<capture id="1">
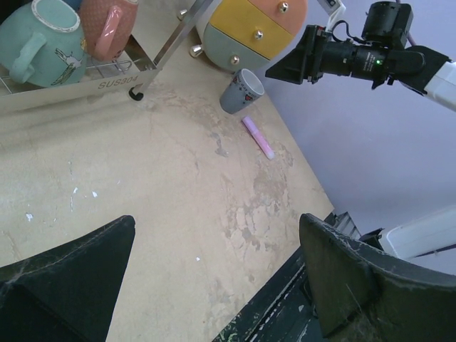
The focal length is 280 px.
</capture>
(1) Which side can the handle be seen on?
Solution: Left.
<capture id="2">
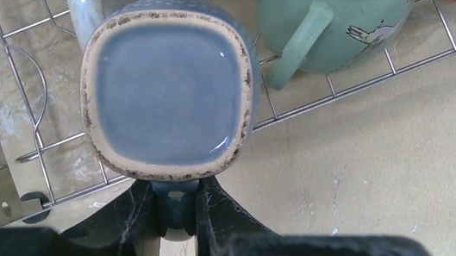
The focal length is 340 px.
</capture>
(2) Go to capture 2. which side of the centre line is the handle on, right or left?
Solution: Right.
